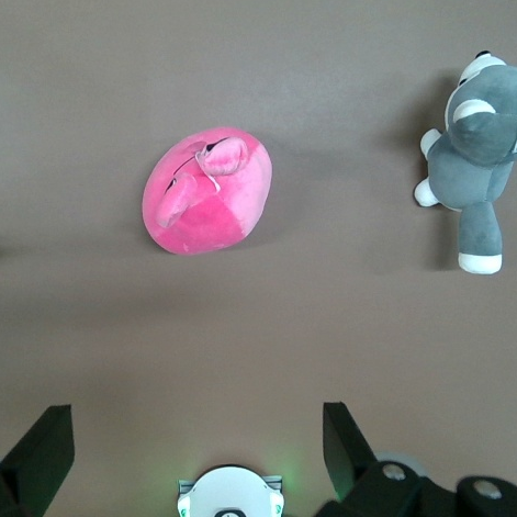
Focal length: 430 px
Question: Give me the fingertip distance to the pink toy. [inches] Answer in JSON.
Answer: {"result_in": 13.8}

